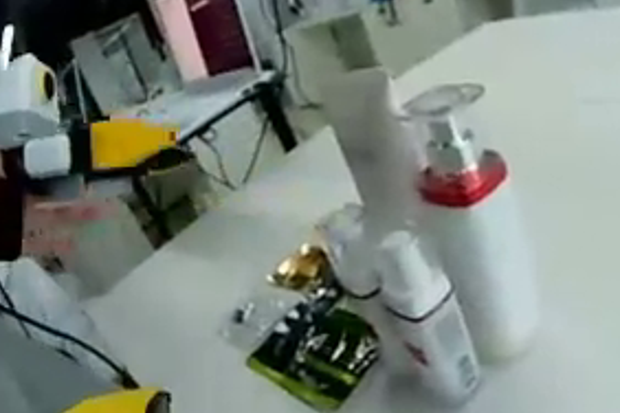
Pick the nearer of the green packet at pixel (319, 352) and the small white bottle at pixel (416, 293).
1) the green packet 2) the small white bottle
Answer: 2
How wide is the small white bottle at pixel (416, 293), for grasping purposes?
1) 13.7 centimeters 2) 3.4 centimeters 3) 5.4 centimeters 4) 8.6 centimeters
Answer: 2
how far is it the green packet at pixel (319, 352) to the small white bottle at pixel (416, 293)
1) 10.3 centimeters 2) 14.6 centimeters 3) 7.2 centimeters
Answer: 2
